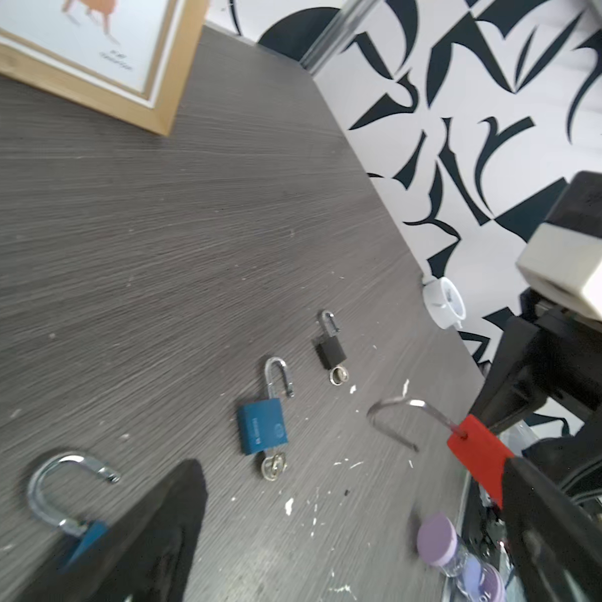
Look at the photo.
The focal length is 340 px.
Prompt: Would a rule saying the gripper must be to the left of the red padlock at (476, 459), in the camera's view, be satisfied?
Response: yes

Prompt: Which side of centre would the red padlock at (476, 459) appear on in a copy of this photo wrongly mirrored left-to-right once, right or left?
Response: left

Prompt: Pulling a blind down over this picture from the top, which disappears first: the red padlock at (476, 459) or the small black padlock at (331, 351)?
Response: the small black padlock

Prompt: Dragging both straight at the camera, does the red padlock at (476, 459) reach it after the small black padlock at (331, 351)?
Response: no

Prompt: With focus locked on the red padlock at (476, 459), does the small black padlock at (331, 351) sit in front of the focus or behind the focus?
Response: behind the focus

